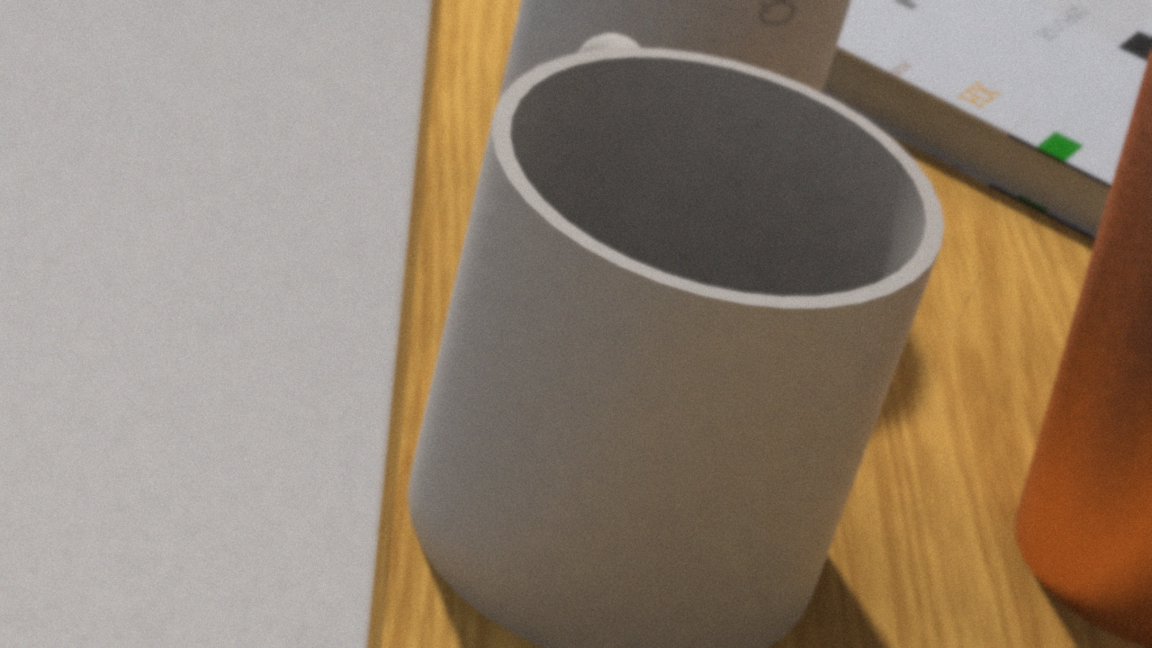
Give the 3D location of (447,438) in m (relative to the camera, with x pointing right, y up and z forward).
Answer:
(-0.021, -0.019, 0.400)

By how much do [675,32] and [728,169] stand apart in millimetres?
63

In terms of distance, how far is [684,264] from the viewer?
439 mm

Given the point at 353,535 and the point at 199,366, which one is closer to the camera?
the point at 353,535

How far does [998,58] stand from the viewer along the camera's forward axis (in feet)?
1.903

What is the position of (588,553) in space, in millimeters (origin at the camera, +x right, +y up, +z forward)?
(2, -37, 388)

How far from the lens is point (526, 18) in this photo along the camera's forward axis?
507 mm

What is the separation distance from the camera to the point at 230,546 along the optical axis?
168.4 cm

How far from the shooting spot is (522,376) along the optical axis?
1.243 feet

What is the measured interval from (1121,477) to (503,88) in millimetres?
170

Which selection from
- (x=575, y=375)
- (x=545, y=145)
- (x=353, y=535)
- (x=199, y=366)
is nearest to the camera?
(x=575, y=375)

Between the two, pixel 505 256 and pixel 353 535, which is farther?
pixel 353 535

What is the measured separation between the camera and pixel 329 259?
199.0 cm

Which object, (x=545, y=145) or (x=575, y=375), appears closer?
(x=575, y=375)

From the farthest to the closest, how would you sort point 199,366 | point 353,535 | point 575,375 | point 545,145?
point 199,366 → point 353,535 → point 545,145 → point 575,375

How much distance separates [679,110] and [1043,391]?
11.9 cm

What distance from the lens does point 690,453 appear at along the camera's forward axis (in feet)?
1.227

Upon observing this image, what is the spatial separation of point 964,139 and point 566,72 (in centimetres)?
18.0

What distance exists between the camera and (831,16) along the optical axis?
49.4 centimetres

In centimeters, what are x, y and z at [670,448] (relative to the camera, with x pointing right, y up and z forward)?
(1.5, -1.9, 37.4)

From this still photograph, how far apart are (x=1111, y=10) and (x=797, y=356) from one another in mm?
283

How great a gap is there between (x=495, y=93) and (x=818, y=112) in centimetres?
14.4

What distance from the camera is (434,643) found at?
396mm
